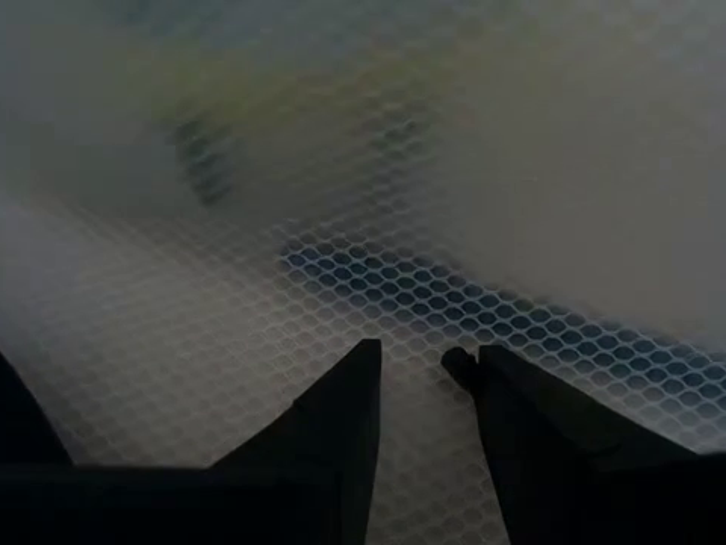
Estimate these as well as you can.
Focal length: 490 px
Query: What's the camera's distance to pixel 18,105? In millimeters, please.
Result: About 157 millimeters.
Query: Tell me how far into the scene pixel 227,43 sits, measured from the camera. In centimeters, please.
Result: Around 16.0 centimeters.
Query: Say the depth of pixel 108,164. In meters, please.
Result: Close to 0.148 meters.
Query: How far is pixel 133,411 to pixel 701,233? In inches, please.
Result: Straight line: 6.0 inches.
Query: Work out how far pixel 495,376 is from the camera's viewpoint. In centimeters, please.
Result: 8.5 centimeters or so.
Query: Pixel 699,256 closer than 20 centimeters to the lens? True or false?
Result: true
